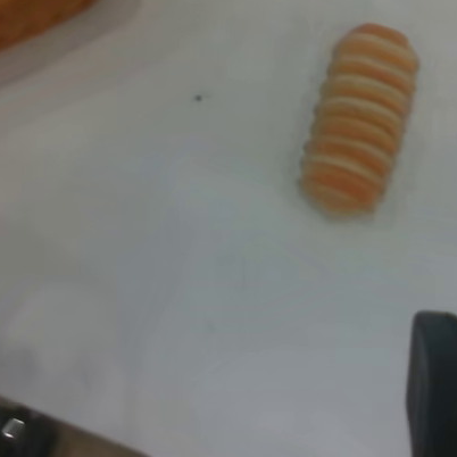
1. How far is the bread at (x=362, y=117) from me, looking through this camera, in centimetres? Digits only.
46.2
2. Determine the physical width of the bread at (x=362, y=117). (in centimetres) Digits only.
6.3
